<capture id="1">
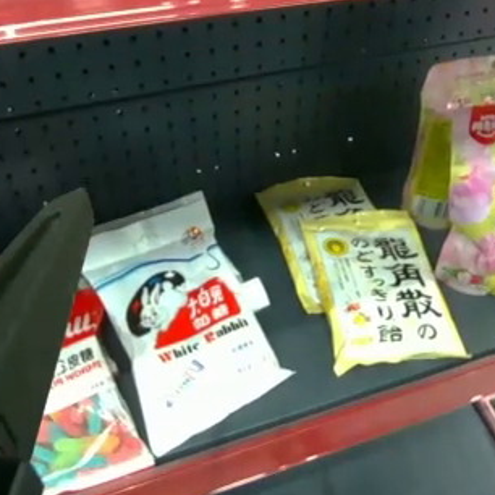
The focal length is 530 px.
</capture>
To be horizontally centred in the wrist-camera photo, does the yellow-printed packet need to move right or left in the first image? Left.
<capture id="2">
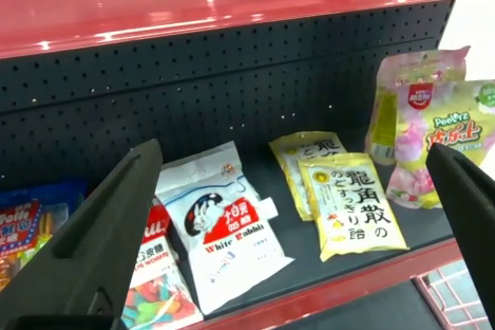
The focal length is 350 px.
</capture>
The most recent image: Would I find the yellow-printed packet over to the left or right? Right.
